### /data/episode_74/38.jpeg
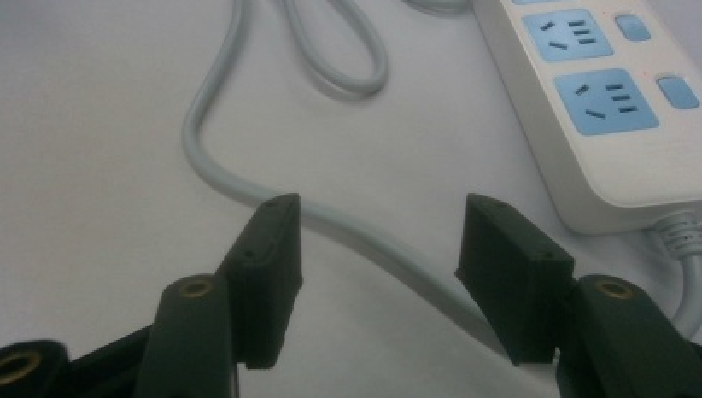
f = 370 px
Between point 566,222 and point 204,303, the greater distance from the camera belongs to point 566,222.
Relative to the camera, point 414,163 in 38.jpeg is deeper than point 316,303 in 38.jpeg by 1.1 in.
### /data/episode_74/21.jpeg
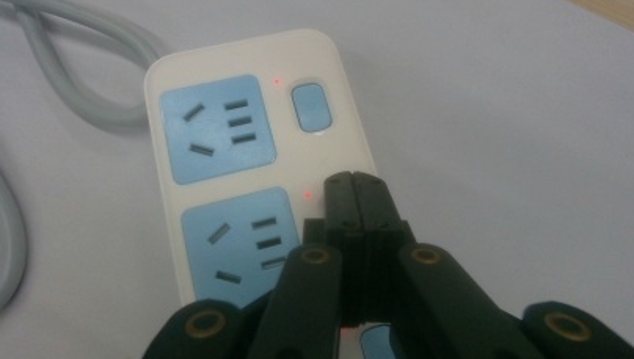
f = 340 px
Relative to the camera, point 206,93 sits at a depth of 4.6 in.
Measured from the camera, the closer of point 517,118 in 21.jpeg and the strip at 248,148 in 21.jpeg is the strip at 248,148 in 21.jpeg.
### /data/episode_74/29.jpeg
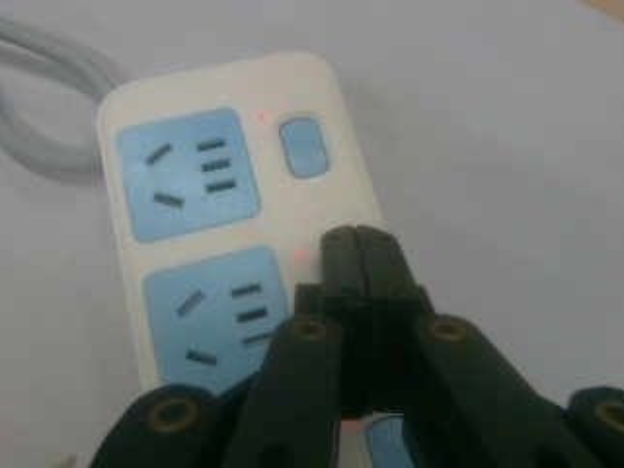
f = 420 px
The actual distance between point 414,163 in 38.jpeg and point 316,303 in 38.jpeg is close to 3.2 in.
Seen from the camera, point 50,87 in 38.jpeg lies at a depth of 8.6 in.
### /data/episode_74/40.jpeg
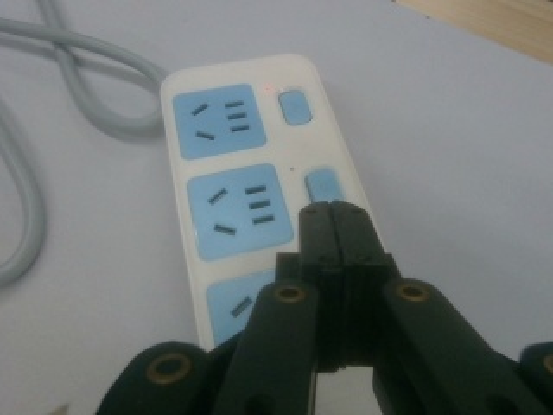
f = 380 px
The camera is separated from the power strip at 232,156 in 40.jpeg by 5.9 in.
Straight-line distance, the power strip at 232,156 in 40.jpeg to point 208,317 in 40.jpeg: 2.4 in.
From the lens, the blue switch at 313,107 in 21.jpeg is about 4.7 in away.
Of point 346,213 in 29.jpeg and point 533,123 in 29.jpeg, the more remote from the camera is point 533,123 in 29.jpeg.
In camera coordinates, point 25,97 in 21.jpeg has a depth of 5.7 in.
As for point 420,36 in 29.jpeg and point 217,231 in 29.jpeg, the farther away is point 420,36 in 29.jpeg.
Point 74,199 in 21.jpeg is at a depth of 5.3 in.
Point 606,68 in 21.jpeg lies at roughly 6.6 in from the camera.
